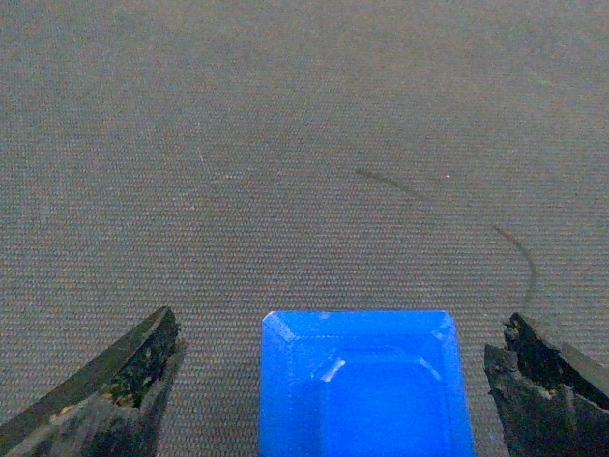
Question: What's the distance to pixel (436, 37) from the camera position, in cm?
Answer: 23.3

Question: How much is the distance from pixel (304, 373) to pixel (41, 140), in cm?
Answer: 17.5

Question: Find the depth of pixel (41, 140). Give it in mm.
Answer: 181

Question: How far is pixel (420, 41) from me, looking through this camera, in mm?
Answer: 231

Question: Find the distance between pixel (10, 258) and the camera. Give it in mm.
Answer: 155

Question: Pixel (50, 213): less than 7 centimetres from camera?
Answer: no

